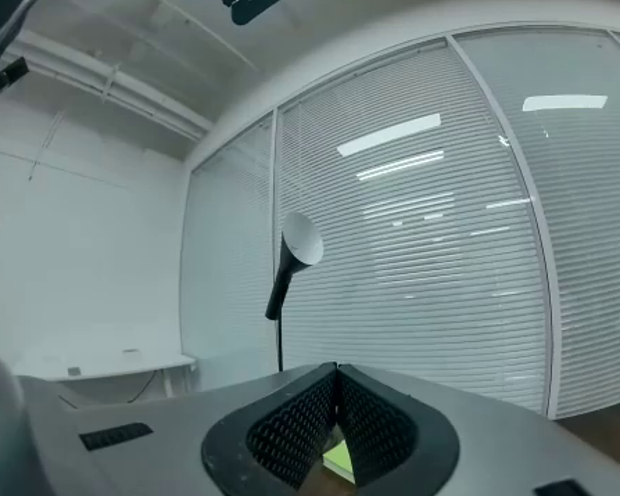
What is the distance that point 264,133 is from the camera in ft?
4.166

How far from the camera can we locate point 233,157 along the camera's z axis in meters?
1.422

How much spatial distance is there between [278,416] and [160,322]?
6.089ft

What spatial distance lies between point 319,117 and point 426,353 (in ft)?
3.929

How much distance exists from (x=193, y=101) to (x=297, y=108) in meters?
1.686

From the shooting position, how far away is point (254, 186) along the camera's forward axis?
120.3cm

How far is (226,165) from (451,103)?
1411 mm

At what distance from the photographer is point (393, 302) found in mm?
666

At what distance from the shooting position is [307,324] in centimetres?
84.4

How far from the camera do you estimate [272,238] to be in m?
1.037

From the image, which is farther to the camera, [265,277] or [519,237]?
[265,277]

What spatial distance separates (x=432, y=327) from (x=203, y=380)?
1.473 m

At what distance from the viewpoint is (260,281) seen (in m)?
1.034

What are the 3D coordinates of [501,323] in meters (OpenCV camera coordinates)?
(0.573, 0.225, 0.455)

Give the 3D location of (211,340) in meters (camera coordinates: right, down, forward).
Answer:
(-0.636, 0.572, 1.218)

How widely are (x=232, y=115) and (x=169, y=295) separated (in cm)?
153.5

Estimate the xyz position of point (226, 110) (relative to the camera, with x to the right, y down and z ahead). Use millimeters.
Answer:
(-763, -1226, 1668)

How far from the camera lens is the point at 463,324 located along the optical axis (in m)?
0.523

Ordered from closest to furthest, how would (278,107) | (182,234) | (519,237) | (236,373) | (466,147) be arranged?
(519,237) → (466,147) → (236,373) → (278,107) → (182,234)

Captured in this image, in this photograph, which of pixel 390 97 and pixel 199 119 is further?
pixel 199 119

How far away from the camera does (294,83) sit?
3.932 ft

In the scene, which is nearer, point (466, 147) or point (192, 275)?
point (466, 147)

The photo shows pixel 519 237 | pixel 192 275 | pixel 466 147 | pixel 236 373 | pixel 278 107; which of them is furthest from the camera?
pixel 192 275
